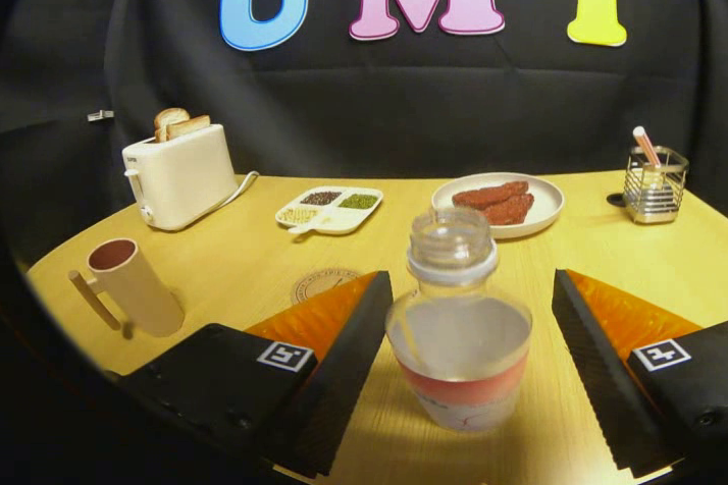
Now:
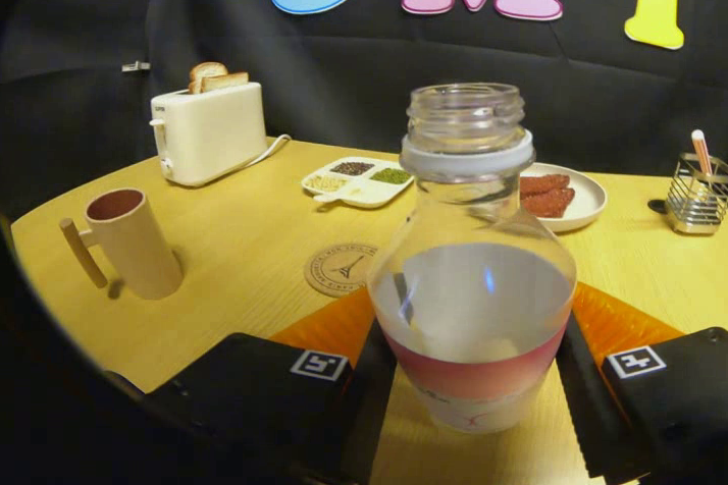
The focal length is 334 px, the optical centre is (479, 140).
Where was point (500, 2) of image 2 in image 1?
[443, 20]
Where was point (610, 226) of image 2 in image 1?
[570, 225]
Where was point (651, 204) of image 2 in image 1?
[609, 199]
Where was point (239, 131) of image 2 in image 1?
[209, 174]
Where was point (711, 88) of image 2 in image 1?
[660, 79]
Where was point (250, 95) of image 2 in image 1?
[214, 137]
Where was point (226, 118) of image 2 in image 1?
[195, 162]
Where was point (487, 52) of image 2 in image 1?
[437, 70]
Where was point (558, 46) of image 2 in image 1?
[504, 57]
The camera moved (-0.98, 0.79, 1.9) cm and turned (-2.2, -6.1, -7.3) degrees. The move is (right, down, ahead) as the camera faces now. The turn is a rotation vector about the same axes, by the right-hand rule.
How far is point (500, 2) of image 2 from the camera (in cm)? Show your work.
Match in image 1: (443, 20)
Lens distortion: too large to triangulate
Estimated depth ≈ 65.8 cm
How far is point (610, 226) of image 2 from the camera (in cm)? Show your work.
Match in image 1: (570, 225)
Lens distortion: too large to triangulate
Estimated depth ≈ 39.7 cm
